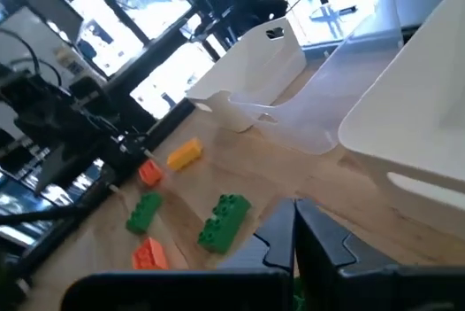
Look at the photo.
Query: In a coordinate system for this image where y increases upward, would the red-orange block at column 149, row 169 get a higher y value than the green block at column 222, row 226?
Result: yes
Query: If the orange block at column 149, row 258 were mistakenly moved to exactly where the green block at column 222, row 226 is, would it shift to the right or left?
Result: right
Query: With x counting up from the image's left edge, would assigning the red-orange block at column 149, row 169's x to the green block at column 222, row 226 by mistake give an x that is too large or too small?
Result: too small
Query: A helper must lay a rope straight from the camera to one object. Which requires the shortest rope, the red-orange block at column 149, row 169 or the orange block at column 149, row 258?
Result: the orange block
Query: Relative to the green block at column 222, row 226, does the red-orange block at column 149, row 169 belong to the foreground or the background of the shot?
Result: the background
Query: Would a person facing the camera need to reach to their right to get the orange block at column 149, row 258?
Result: yes
